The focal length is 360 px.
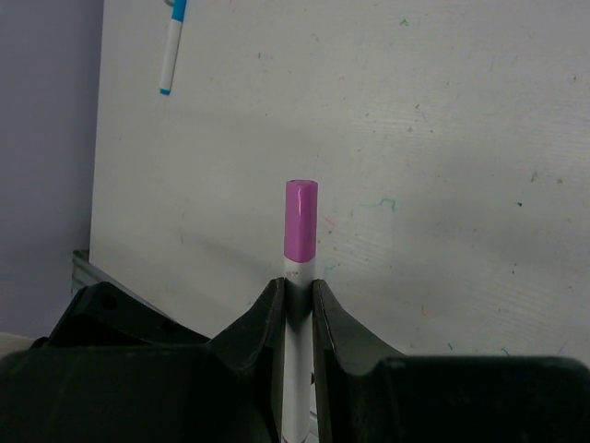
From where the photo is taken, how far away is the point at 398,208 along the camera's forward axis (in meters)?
0.303

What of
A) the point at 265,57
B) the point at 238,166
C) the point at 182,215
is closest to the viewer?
the point at 265,57

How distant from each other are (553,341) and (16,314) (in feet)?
2.559

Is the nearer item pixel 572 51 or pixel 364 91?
pixel 572 51

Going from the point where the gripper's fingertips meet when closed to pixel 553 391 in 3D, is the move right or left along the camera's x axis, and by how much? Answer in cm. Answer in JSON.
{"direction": "right", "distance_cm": 2.4}

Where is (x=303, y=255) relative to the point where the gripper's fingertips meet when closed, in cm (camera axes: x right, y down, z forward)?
(0.2, -0.8, -1.4)

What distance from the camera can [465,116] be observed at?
0.881ft

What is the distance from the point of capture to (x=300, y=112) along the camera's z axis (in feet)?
1.170

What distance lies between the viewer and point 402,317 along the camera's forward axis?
30.7 cm

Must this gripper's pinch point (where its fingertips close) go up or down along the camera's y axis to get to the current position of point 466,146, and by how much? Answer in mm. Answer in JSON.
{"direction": "up", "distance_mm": 78}

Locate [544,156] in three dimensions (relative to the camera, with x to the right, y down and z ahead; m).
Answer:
(0.162, -0.047, 0.241)

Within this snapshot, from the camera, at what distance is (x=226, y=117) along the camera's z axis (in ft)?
1.370

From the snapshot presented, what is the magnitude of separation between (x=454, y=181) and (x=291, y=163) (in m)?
0.158

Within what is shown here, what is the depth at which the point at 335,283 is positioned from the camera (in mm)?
345

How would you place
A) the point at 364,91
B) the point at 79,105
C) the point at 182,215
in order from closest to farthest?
the point at 364,91
the point at 182,215
the point at 79,105

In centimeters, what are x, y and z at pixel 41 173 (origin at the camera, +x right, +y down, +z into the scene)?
(-43.6, -9.1, 60.0)

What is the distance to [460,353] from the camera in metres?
0.281

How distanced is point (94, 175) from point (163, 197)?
20.6cm

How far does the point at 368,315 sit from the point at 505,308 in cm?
11.2

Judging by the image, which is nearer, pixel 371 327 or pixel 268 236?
pixel 371 327

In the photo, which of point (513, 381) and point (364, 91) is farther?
point (364, 91)

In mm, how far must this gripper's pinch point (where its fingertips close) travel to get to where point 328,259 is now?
200

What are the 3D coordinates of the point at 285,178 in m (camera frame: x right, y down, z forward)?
(-0.017, -0.050, 0.372)

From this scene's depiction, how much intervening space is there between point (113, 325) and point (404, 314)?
0.731 feet

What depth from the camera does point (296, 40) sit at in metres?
0.354

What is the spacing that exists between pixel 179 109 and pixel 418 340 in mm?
393

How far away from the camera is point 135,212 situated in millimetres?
545
